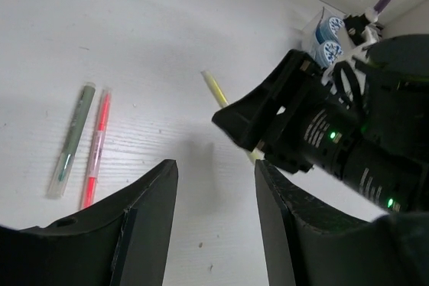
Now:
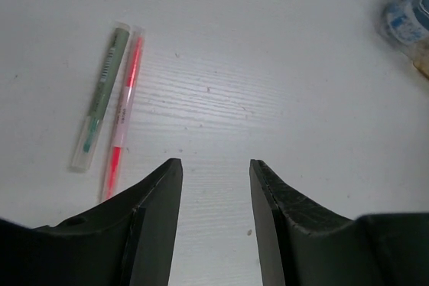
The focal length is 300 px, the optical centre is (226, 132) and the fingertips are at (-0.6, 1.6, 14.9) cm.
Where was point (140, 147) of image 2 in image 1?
[107, 178]
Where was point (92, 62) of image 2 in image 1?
[66, 112]
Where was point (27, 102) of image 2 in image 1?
[12, 144]
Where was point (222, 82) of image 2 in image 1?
[171, 125]
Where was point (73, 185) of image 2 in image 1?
[49, 209]
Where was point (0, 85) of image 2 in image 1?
out of view
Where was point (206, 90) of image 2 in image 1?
[159, 132]
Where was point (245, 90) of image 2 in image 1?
[190, 131]
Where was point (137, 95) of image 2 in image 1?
[104, 136]
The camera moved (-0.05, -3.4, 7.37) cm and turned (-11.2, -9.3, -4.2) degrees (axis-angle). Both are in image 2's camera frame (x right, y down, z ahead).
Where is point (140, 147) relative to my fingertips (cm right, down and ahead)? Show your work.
Same point in image 1: (107, 178)
Lens distortion: small
Corrected for the turn = (107, 178) rotated by (11.2, 9.3, 4.2) degrees = (160, 112)
Disparity in y = 112 - 147 = -35 px
Pixels from centre = 112 - 132 = -20 px
Depth = (focal length * move down - pixels from centre * move ahead) / disparity = (300 * (-3.4) - (-20) * 7.37) / (-35) = (-1020 - (-147.4)) / (-35) = -872.6 / (-35) = 24.9 cm
Right of the camera = (x - centre x) * depth / focal length = (140 - 226) * 24.9 / 300 = -7.1 cm
Down from the camera = (y - centre y) * depth / focal length = (147 - 132) * 24.9 / 300 = 1.2 cm
From the fingertips = (right, down, depth) - fingertips = (-7.1, 1.2, 24.9) - (-0.6, 1.6, 14.9) = (-6.5, -0.4, 10.0) cm
Between the fingers? no
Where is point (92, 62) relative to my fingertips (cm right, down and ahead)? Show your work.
Same point in image 1: (66, 112)
Lens distortion: small
Corrected for the turn = (66, 112) rotated by (11.2, 9.3, 4.2) degrees = (124, 45)
Disparity in x = 124 - 92 = 32 px
Pixels from centre = 124 - 226 = -102 px
Depth = (focal length * move right - pixels from centre * move ahead) / disparity = (300 * (-0.05) - (-102) * 7.37) / 32 = (-15 - (-751.74)) / 32 = 736.74 / 32 = 23.0 cm
Right of the camera ≈ -10.4 cm
Down from the camera ≈ -5.5 cm
From the fingertips = (right, down, depth) - fingertips = (-10.4, -5.5, 23.0) - (-0.6, 1.6, 14.9) = (-9.8, -7.1, 8.1) cm
Between the fingers? no
